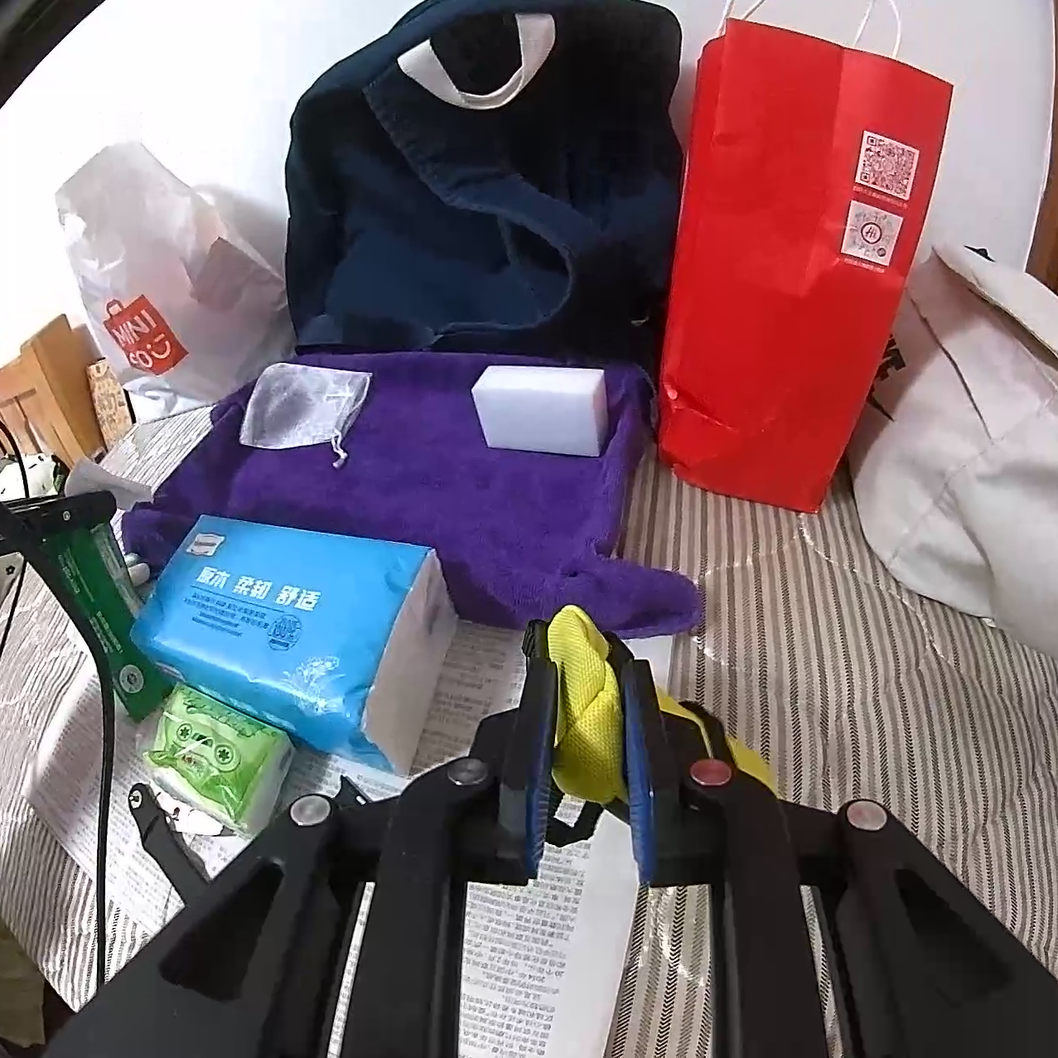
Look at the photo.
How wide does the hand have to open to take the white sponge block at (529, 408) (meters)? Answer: It's about 0.057 meters across.
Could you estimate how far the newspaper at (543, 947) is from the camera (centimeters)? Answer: The camera is 15.1 centimeters from the newspaper at (543, 947).
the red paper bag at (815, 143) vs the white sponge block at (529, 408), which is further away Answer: Farther: the white sponge block
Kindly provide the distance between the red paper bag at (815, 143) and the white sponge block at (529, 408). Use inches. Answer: My estimate is 9.0 inches.
